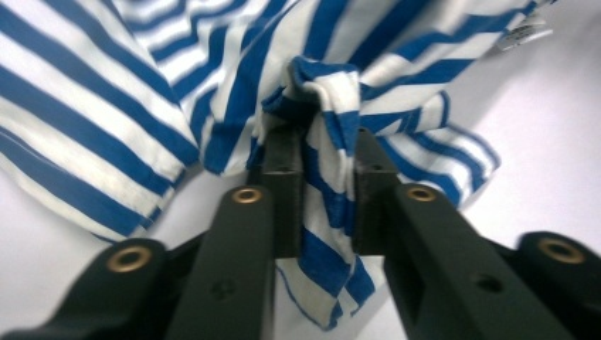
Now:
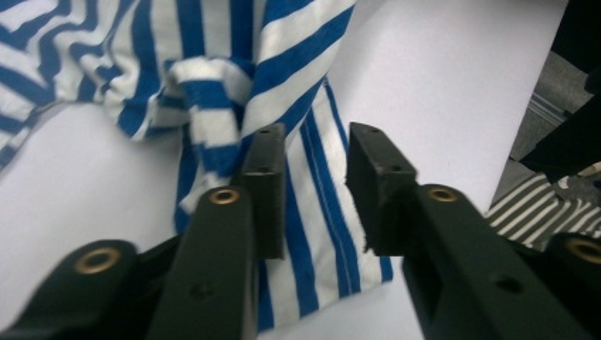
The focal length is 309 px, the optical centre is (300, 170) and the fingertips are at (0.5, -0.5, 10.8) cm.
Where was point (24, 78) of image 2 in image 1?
[178, 136]
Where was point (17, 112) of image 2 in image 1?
[168, 173]
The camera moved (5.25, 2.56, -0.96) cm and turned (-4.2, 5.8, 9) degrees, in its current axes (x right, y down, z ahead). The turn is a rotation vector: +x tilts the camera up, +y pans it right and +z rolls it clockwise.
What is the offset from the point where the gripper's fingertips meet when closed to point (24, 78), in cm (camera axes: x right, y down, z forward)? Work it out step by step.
Match in image 1: (178, 136)
Lens distortion: small
Without the rotation = (178, 136) rotated by (4.2, -5.8, -9) degrees = (133, 134)
Parallax in x = 133 − 24 = 109 px
Pixels from centre = 133 − 300 = -167 px
Depth = (focal length × move right − pixels from centre × move ahead) ÷ parallax = (309 × 5.25 − (-167) × (-0.96)) ÷ 109 = (1622.25 − 160.32) ÷ 109 = 1461.93 ÷ 109 = 13.4 cm
Right of the camera = (x − centre x) × depth ÷ focal length = (24 − 300) × 13.4 ÷ 309 = -12.0 cm
Down from the camera = (y − centre y) × depth ÷ focal length = (78 − 170) × 13.4 ÷ 309 = -4.0 cm
From the fingertips = (right, down, depth) − fingertips = (-12.0, -4.0, 13.4) − (0.5, -0.5, 10.8) = (-12.5, -3.5, 2.6) cm
Between the fingers? no
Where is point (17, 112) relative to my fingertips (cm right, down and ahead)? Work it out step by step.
Match in image 1: (168, 173)
Lens distortion: small
Without the rotation = (168, 173) rotated by (4.2, -5.8, -9) degrees = (130, 174)
Parallax in x = 130 − 17 = 113 px
Pixels from centre = 130 − 300 = -170 px
Depth = (focal length × move right − pixels from centre × move ahead) ÷ parallax = (309 × 5.25 − (-170) × (-0.96)) ÷ 113 = (1622.25 − 163.2) ÷ 113 = 1459.05 ÷ 113 = 12.9 cm
Right of the camera ≈ -12.0 cm
Down from the camera ≈ -2.4 cm
From the fingertips = (right, down, depth) − fingertips = (-12.0, -2.4, 12.9) − (0.5, -0.5, 10.8) = (-12.5, -1.9, 2.1) cm
Between the fingers? no
